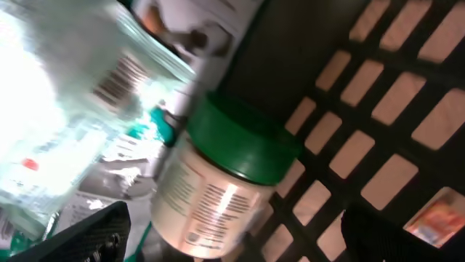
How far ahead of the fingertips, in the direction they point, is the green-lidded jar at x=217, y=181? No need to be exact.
23 mm along the approach axis.

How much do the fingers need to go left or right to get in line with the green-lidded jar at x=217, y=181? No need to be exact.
Close to 7 mm to the left.

